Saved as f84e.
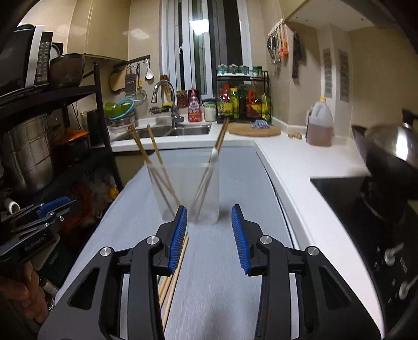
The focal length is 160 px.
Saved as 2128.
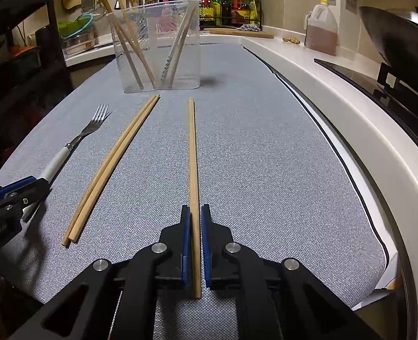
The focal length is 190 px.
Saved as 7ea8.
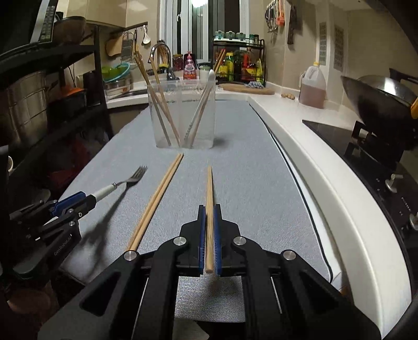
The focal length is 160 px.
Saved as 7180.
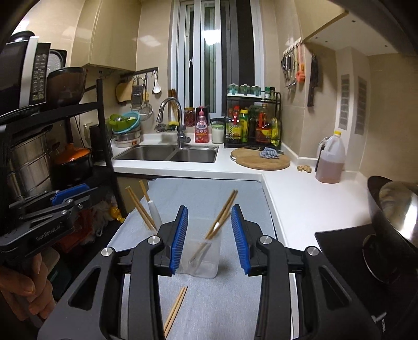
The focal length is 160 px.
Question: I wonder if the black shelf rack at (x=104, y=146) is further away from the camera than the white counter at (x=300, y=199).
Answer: yes

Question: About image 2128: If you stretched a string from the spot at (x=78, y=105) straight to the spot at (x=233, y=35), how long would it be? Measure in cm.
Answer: ~68.4 cm

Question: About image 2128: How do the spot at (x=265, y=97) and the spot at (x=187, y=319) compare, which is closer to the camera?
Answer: the spot at (x=187, y=319)

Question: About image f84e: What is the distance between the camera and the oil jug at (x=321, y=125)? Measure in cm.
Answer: ~61.5 cm

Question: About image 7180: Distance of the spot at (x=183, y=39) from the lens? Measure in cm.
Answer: ~106.6 cm

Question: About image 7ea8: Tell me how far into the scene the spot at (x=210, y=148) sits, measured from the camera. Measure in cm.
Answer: ~37.0 cm

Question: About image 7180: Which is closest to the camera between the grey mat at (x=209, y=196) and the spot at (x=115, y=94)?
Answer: the grey mat at (x=209, y=196)

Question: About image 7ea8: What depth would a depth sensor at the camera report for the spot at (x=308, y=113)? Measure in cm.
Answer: ~51.7 cm

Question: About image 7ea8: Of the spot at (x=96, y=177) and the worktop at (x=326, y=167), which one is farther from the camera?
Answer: the spot at (x=96, y=177)

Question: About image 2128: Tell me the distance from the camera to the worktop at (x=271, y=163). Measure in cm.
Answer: ~17.0 cm

